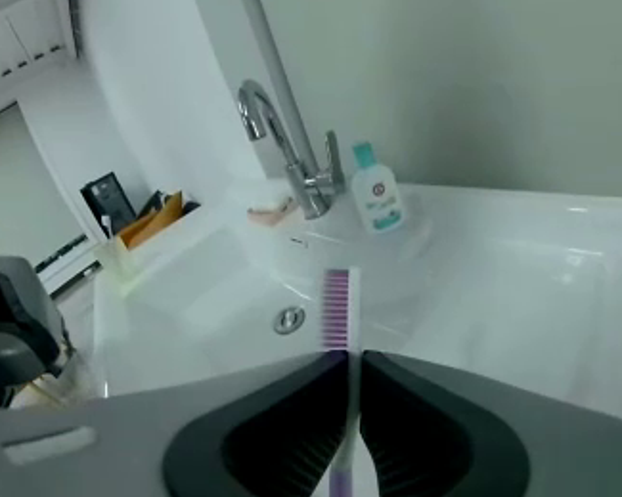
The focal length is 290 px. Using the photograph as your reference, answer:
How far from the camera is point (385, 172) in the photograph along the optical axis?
14.40 inches

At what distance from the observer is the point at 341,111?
660 mm

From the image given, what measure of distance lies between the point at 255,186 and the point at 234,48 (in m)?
0.370

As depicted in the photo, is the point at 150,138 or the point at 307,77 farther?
the point at 150,138

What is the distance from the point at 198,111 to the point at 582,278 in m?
1.066

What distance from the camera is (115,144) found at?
3.522m

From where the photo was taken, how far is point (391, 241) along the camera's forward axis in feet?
1.292

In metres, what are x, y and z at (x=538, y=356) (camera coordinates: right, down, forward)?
(0.190, 0.099, 0.196)

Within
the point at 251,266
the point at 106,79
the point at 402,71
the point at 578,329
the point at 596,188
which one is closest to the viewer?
the point at 578,329

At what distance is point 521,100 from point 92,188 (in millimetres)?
4177

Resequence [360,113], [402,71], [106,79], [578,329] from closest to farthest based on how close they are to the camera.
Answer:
[578,329]
[402,71]
[360,113]
[106,79]

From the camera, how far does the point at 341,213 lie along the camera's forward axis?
51.8 cm

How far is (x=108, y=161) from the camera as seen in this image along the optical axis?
3549 mm

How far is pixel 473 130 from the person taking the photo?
0.449 metres

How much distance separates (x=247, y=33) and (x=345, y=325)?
81.7cm

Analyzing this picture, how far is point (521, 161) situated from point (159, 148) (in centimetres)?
193.2

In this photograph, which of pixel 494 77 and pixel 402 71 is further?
pixel 402 71

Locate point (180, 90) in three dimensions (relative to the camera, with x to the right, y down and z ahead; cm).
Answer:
(-47.9, -54.4, 91.2)

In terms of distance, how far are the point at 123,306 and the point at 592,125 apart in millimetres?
960

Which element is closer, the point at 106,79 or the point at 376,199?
the point at 376,199

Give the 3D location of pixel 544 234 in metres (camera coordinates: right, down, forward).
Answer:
(0.264, -0.011, 0.264)

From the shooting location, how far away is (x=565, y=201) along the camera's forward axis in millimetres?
237

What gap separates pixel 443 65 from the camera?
16.28 inches
